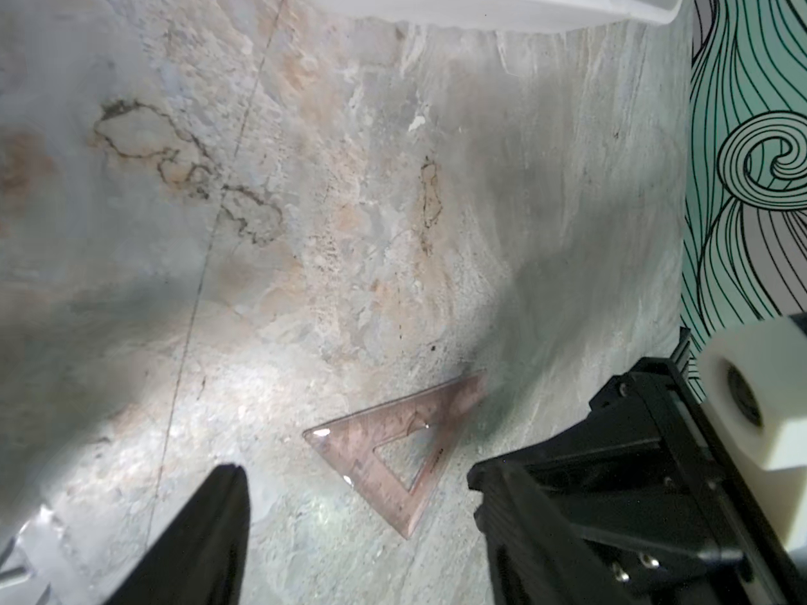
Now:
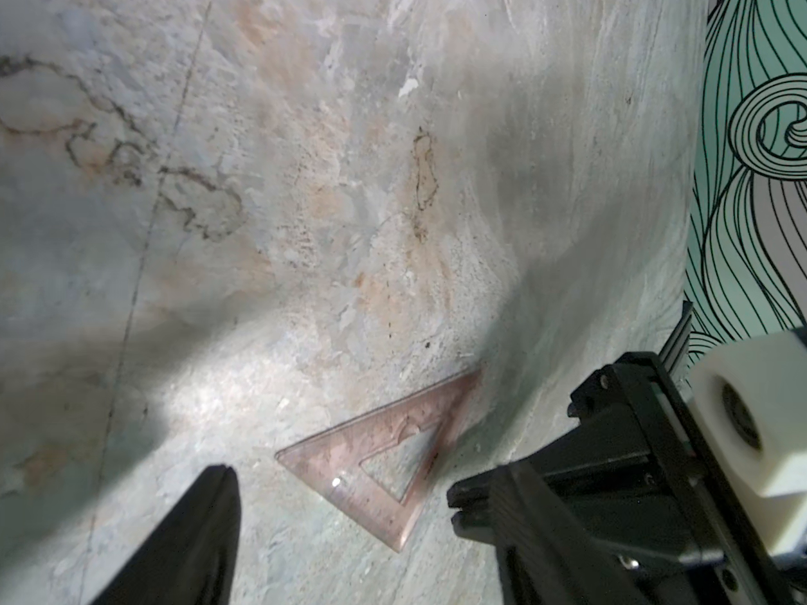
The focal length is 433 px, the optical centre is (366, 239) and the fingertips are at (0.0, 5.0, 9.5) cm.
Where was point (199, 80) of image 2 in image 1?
[254, 118]
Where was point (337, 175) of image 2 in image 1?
[358, 195]
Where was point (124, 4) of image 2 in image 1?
[203, 61]
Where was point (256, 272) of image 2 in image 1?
[292, 273]
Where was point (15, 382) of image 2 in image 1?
[112, 349]
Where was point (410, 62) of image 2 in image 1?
[418, 102]
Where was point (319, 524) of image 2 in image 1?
[338, 502]
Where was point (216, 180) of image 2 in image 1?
[263, 197]
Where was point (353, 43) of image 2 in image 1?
[372, 87]
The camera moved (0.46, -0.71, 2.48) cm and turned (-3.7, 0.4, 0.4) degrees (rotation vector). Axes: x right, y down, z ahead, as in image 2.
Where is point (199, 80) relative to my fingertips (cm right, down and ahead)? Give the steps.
Same point in image 1: (254, 118)
Lens distortion: small
With the camera's turn undone = (254, 118) rotated by (3.7, -0.4, -0.4) degrees = (247, 88)
Disparity in x = 247 − 199 = 48 px
Pixels from centre = 247 − 366 = -119 px
Depth = (focal length × move right − pixels from centre × move ahead) ÷ disparity = (433 × 0.46 − (-119) × 2.48) ÷ 48 = (199.18 − (-295.12)) ÷ 48 = 494.3 ÷ 48 = 10.3 cm
Right of the camera ≈ -4.0 cm
Down from the camera ≈ -3.6 cm
Offset = (right, down, depth) − fingertips = (-4.0, -3.6, 10.3) − (0.0, 5.0, 9.5) = (-4.0, -8.6, 0.8) cm
Is that point where the fingertips would close? no
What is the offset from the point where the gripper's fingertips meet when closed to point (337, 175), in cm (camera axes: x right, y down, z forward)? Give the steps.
Same point in image 1: (358, 195)
Lens distortion: small
With the camera's turn undone = (358, 195) rotated by (3.7, -0.4, -0.4) degrees = (354, 167)
Disparity in x = 354 − 337 = 17 px
Pixels from centre = 354 − 366 = -12 px
Depth = (focal length × move right − pixels from centre × move ahead) ÷ disparity = (433 × 0.46 − (-12) × 2.48) ÷ 17 = (199.18 − (-29.76)) ÷ 17 = 228.94 ÷ 17 = 13.5 cm
Right of the camera = (x − centre x) × depth ÷ focal length = (337 − 366) × 13.5 ÷ 433 = -0.9 cm
Down from the camera = (y − centre y) × depth ÷ focal length = (175 − 239) × 13.5 ÷ 433 = -2.0 cm
Offset = (right, down, depth) − fingertips = (-0.9, -2.0, 13.5) − (0.0, 5.0, 9.5) = (-0.9, -7.0, 4.0) cm
Is that point where the fingertips would close? no
